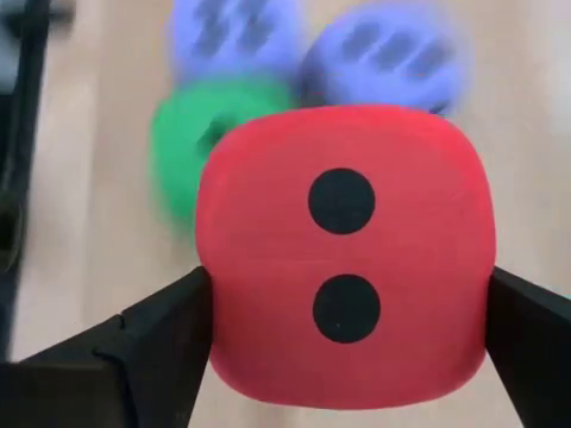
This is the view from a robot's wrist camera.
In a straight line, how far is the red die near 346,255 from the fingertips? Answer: About 0.021 m.
